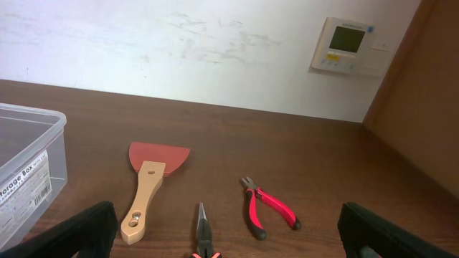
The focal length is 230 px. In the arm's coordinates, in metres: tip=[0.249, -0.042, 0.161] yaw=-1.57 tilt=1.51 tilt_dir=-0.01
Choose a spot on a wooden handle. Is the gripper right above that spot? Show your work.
Wooden handle: pixel (147, 187)
Where the gripper would land: below the image
Error right in the image: about -0.082 m
Error up in the image: about 0.170 m
Image right, in the arm's axes = (cos(yaw), sin(yaw)) = (cos(-1.57), sin(-1.57)) = (0.001, -1.000)
Image up, in the arm's axes = (-sin(yaw), cos(yaw)) = (1.000, 0.001)
Move = error right * image right + error up * image up = -0.082 * (0.001, -1.000) + 0.170 * (1.000, 0.001) = (0.170, 0.082) m
New position = tip + move = (0.249, -0.042) + (0.170, 0.082) = (0.419, 0.040) m
Distance to move = sqrt(0.170^2 + 0.082^2) = 0.189 m
Lined up (within 0.02 m)? 0.189 >= 0.02, so no
